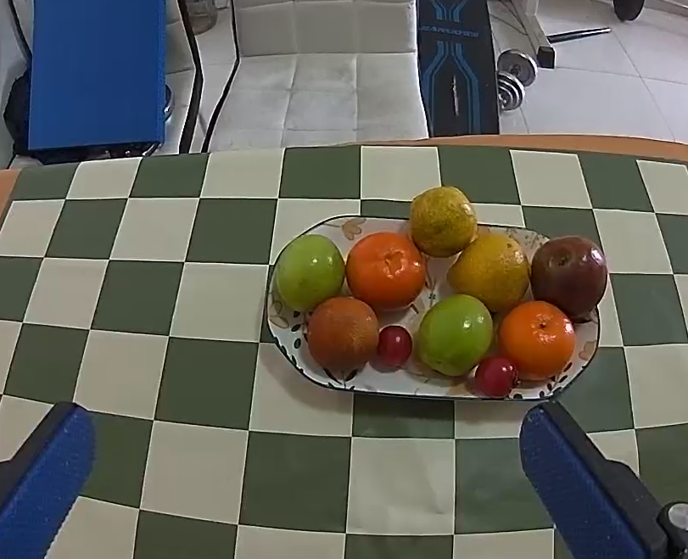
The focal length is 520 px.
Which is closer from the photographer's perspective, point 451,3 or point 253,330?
point 253,330

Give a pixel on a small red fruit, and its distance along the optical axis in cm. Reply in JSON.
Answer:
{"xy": [395, 346], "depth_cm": 39.6}

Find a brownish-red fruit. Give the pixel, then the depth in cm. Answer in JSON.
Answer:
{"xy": [342, 333], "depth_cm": 37.1}

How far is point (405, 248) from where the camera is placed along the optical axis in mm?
409

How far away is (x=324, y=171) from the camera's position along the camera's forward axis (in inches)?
20.51

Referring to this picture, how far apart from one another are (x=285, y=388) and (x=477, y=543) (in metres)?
0.196

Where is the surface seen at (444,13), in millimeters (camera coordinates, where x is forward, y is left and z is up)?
(1569, -352, 889)

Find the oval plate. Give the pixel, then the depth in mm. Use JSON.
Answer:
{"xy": [586, 349], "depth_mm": 393}

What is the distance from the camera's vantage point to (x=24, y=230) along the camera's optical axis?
19.43 inches

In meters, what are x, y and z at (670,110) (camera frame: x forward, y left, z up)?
(1.628, -1.261, 0.619)

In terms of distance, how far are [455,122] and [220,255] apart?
3.684ft

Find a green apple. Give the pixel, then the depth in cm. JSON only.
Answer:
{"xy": [310, 272], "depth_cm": 39.7}

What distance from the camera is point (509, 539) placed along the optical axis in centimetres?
34.6

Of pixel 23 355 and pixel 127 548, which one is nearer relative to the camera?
pixel 127 548

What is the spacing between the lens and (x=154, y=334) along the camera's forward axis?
43.5 centimetres

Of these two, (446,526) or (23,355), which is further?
(23,355)

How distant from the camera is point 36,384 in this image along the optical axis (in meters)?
0.409

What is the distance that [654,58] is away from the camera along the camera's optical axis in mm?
1797

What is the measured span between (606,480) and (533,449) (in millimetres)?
28

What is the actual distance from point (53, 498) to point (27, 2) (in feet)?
4.021

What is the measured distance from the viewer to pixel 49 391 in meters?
0.406

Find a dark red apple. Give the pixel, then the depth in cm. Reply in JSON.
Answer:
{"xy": [569, 276], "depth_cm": 37.8}
